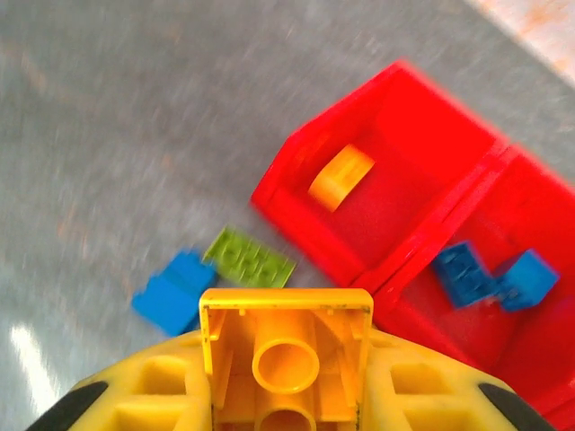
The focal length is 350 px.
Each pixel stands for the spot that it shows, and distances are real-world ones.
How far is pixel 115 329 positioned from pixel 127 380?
0.22 m

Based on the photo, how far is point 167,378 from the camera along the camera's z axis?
71mm

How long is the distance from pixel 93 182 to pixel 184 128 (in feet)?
0.32

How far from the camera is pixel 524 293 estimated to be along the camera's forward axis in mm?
276

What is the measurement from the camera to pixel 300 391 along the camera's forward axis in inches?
2.90

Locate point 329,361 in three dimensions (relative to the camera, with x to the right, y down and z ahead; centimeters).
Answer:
(0.9, 3.4, 8.1)

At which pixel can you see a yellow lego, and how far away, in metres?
(286, 332), 0.070 metres

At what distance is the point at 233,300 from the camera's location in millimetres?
69

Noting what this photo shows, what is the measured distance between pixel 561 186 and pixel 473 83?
0.22 m

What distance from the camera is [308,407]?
7.4 cm

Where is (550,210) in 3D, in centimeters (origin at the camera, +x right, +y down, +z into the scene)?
(20.8, -0.2, 28.0)

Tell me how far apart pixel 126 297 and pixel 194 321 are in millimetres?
63

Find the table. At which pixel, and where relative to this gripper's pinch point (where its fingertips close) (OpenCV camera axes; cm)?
(25, 355), offset (-18.2, 6.2, 14.5)

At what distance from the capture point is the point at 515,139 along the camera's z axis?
1.323 ft

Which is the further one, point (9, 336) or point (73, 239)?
point (73, 239)

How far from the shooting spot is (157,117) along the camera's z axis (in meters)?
0.34

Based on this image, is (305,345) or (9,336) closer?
(305,345)

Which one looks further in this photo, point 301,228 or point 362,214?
point 362,214

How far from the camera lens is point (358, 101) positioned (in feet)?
0.94
